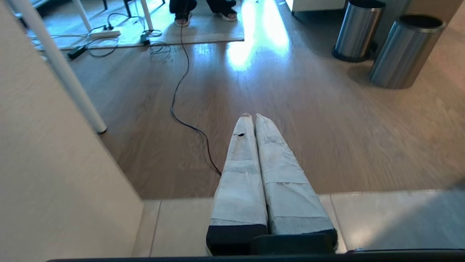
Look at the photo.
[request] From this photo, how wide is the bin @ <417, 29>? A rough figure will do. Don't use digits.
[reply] Twenty-one centimetres.
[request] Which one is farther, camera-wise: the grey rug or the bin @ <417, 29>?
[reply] The grey rug.
